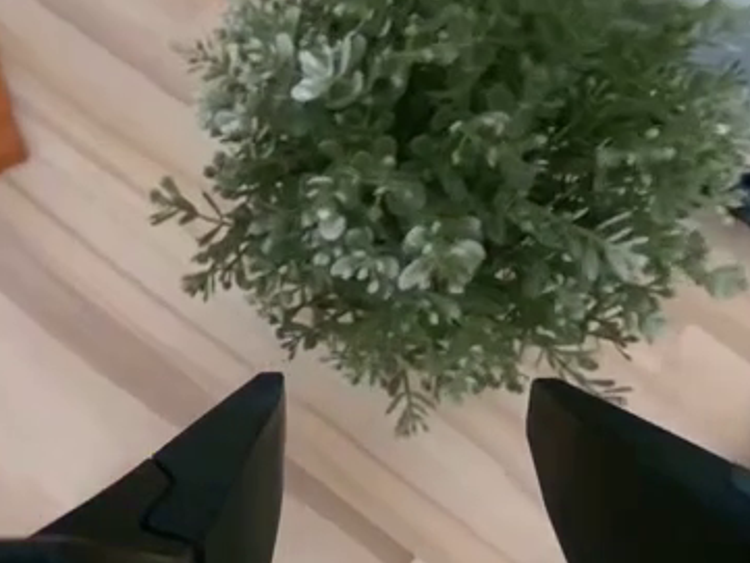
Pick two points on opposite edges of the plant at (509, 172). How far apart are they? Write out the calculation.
Actual span ≈ 15.9 cm
Opposite edges: (206, 172), (740, 172)
Span in the image = 740 - 206 = 534 px
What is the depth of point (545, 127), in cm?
19.7
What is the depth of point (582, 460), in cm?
8.9
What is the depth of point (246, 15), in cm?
20.4
